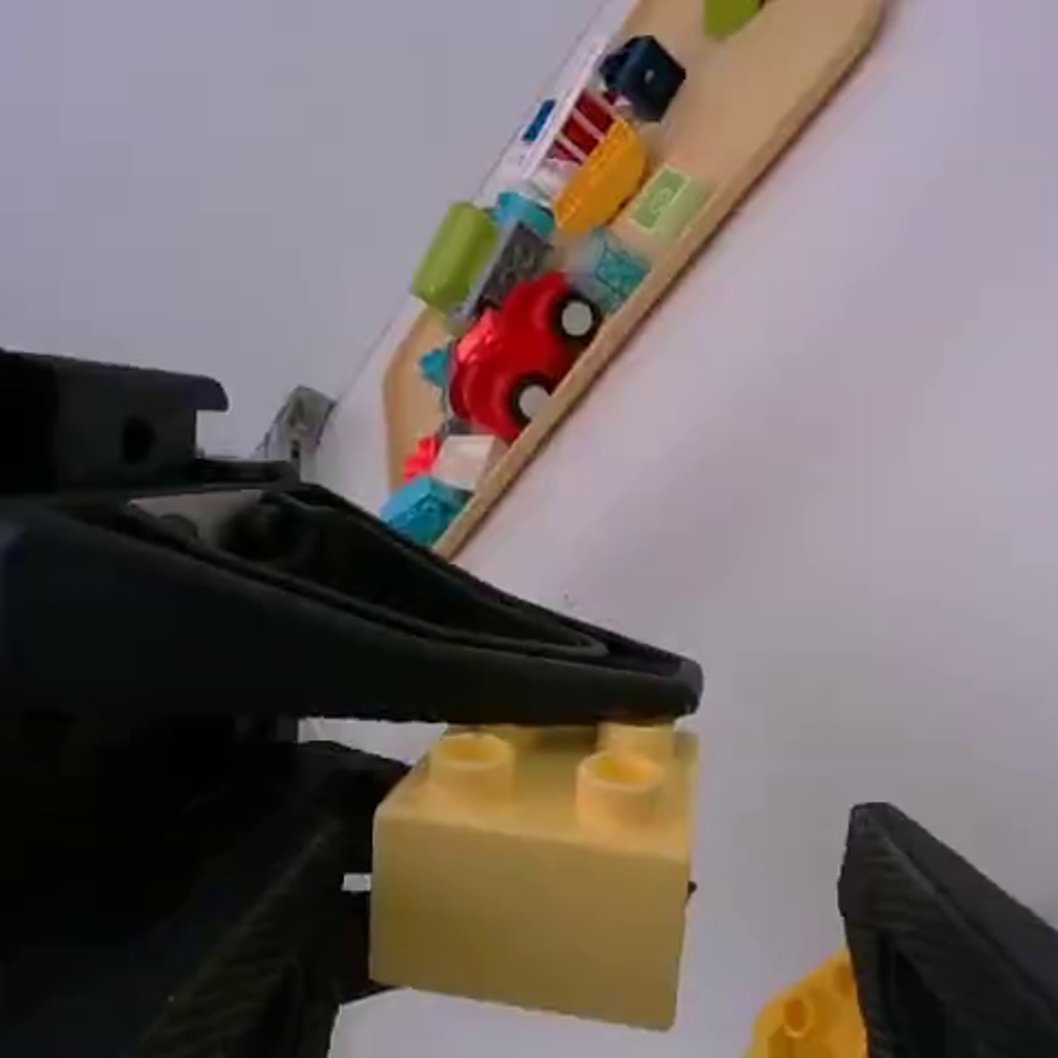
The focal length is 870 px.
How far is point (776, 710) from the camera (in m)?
0.266
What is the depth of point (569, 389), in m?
0.433
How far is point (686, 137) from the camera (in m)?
0.459
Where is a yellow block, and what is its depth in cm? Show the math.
Pixel: (527, 929)
Edge pixels: (373, 860), (690, 878)
Apparent size = √((690 - 373)² + (878 - 860)²) = 318 px
Physical size ≈ 3.2 cm
Depth = focal length × physical size / apparent size = 870 × 3.2 / 318 = 8.8 cm
